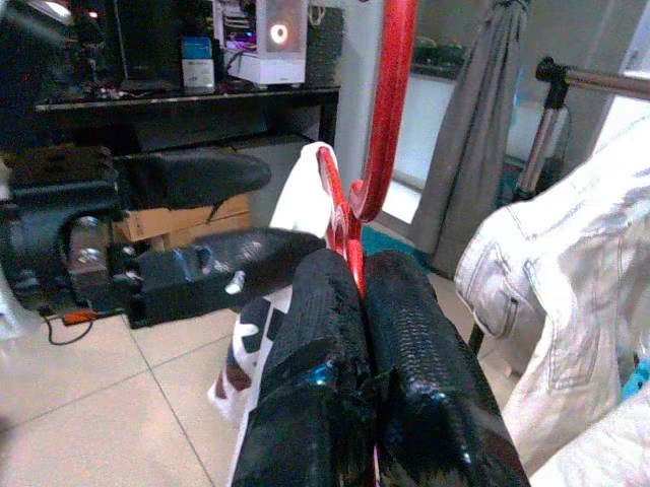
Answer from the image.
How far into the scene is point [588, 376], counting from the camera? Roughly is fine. 43 centimetres
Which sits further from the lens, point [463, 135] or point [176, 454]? point [463, 135]
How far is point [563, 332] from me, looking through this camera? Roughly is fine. 38 centimetres
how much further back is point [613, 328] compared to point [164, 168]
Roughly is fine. 33 centimetres
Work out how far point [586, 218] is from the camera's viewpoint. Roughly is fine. 39 centimetres
